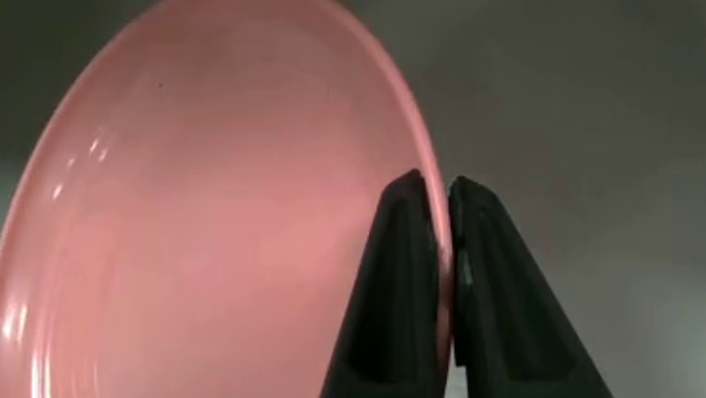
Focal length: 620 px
**Question:** The point at (284,80): less than 5 inches from camera? (yes/no)
**Answer:** no

**Question:** How far is it from the point at (277,61) over to the point at (470,27), in inches? Reply in plain English.
**Answer:** Looks like 9.3 inches.

**Question:** Depth reading at the point at (343,201), in inches? Reply in plain English.
**Answer:** It's roughly 5.6 inches from the lens.

**Question:** If I'm looking through this camera, how far away is the point at (129,347), in inches? Reply in plain English.
**Answer:** I'd say 7.1 inches.

**Question:** Work out whether the point at (256,232) or the point at (470,27) is the more distant one. Reply in plain English.
**Answer:** The point at (470,27) is the farther one.

**Question:** Estimate the distance between the camera and the point at (137,336). Answer in inches. Reply in plain English.
**Answer:** 7.0 inches or so.

**Question:** If you stretched a string from the point at (129,347) straight to the point at (284,80), how long would it be, in inches? Reply in plain English.
**Answer:** Estimated: 3.5 inches.

